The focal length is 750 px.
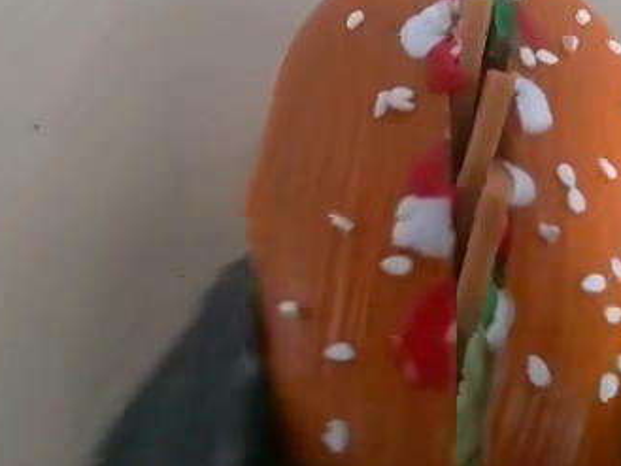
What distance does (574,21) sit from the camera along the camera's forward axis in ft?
0.27

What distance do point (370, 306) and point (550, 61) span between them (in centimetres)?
3.3

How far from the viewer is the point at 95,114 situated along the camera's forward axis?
121mm

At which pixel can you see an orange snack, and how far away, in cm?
(446,282), 6.4 cm

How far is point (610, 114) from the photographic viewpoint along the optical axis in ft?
0.25

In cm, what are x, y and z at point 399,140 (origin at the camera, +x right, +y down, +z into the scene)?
(0.8, -0.9, 7.0)

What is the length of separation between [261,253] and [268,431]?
0.02 metres

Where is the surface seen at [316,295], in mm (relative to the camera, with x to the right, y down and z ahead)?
(1, 5, 67)

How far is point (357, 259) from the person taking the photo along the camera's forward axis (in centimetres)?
6.6

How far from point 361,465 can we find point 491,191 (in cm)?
2.7

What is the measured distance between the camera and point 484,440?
0.06 m

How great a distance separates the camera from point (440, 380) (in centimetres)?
6.2

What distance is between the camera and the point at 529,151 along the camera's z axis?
0.07 meters

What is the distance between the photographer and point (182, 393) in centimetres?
6.4

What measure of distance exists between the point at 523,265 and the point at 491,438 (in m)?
0.01
